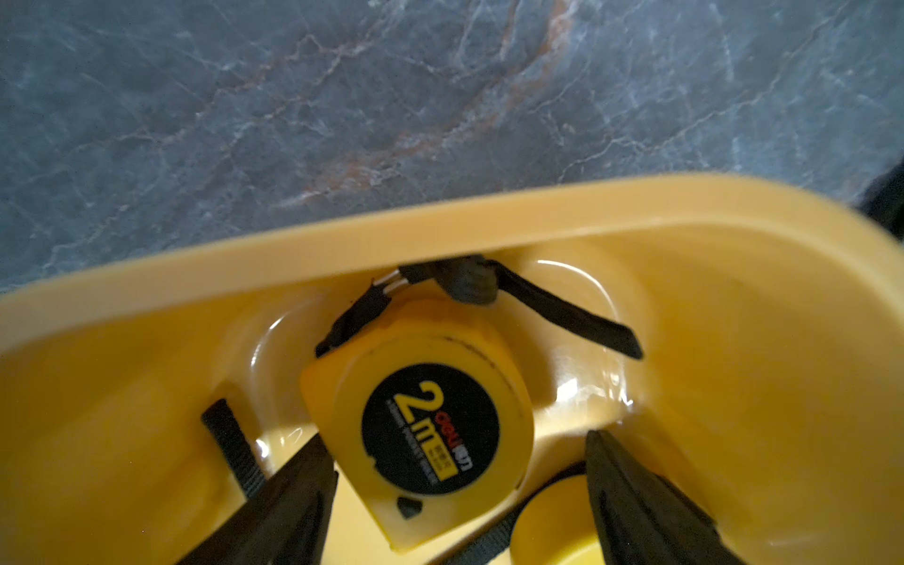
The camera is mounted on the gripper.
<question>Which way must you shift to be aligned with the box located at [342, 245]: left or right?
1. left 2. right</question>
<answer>1</answer>
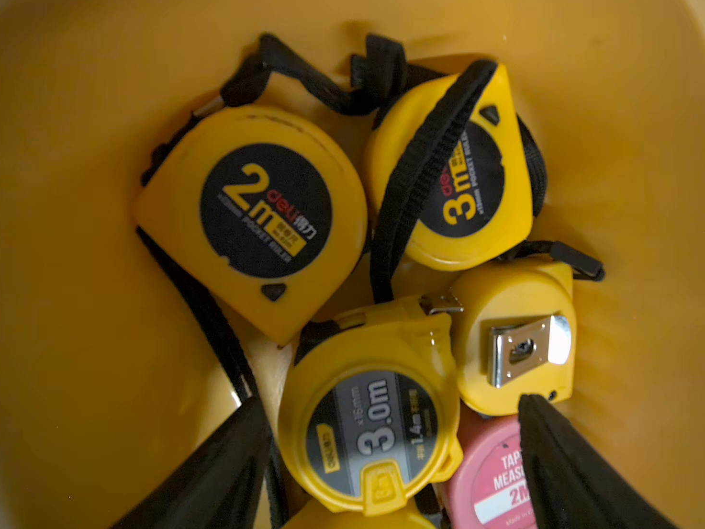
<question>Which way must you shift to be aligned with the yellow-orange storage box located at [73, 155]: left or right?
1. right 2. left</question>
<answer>2</answer>
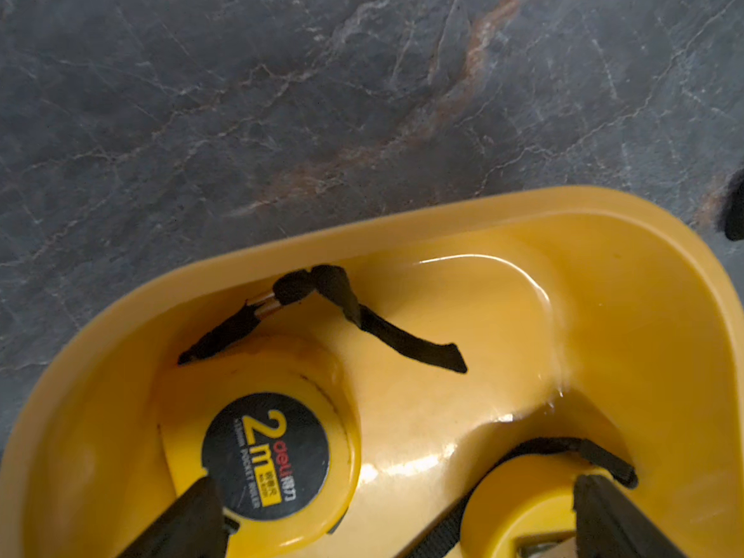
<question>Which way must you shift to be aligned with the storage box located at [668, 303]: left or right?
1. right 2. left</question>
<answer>1</answer>
